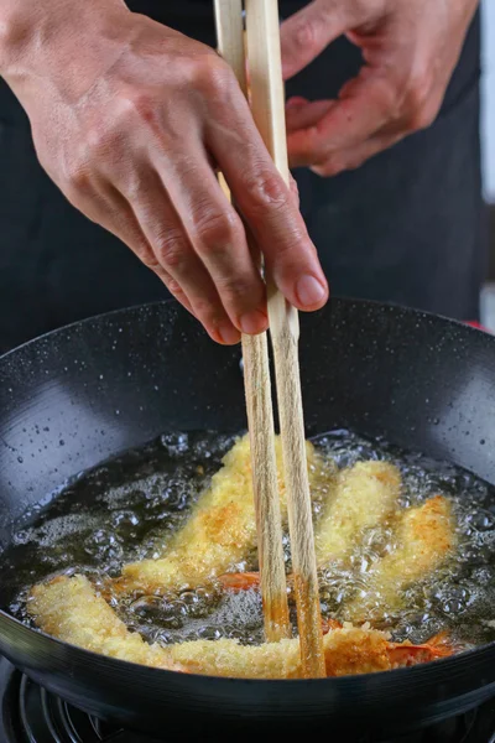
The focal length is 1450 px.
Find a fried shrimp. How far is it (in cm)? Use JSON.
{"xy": [210, 658], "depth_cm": 49.6}
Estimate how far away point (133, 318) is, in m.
0.66
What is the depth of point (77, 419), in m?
0.65
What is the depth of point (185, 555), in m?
0.57
